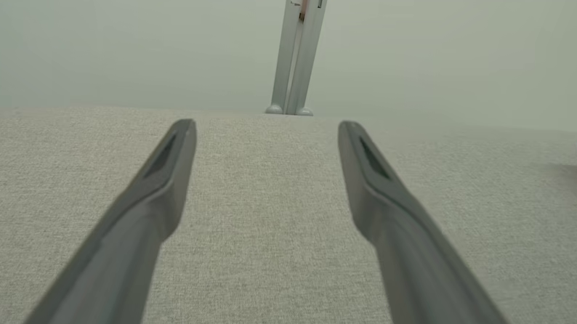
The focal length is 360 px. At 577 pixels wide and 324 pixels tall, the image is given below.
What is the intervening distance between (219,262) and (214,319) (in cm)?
4.1

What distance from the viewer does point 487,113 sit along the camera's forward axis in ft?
3.078

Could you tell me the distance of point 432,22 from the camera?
767 millimetres

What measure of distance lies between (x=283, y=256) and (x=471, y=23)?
0.755 m

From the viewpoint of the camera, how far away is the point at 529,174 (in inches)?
17.81

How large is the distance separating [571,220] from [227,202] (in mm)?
343

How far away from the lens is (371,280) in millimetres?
275

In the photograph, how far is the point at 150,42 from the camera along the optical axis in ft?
2.216

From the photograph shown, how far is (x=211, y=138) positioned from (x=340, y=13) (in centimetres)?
46.6

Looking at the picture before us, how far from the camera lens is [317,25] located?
0.721 m

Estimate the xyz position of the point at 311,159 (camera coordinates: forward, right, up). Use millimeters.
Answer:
(394, 25, 4)

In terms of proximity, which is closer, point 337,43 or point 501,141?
point 501,141

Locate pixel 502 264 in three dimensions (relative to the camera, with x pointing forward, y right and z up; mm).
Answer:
(313, 172, -81)

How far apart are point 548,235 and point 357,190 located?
0.352 metres

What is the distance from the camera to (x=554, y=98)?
95.4 cm

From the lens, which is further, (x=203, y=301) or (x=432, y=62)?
(x=432, y=62)

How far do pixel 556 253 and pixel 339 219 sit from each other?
192mm

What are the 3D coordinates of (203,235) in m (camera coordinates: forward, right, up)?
(0.279, -0.065, -0.056)

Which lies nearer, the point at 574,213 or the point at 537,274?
the point at 537,274

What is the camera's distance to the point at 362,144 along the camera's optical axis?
0.097 meters

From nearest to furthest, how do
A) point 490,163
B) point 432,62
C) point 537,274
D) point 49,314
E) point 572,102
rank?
1. point 49,314
2. point 537,274
3. point 490,163
4. point 432,62
5. point 572,102

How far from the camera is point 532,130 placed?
61.7cm

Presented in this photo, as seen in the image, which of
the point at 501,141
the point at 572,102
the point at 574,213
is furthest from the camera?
the point at 572,102
